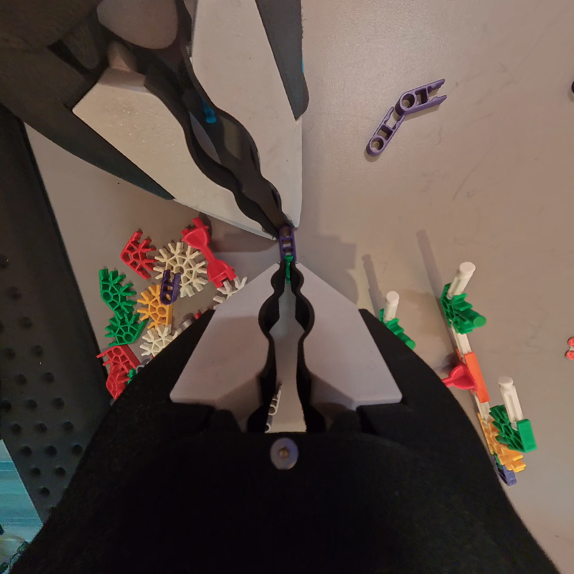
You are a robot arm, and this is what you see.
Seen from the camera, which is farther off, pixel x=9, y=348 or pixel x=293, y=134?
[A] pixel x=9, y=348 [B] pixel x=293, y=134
A
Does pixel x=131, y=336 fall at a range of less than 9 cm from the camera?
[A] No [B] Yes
A
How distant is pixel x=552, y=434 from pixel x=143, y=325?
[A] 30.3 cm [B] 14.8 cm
A
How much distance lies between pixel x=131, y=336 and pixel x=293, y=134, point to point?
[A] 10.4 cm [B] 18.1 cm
B
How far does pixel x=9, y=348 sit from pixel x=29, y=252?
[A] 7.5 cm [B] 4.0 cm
A
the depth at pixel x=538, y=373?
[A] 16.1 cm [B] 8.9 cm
A
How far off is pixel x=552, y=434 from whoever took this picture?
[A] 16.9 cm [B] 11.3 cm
A
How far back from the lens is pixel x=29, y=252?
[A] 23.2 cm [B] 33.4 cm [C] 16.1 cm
C
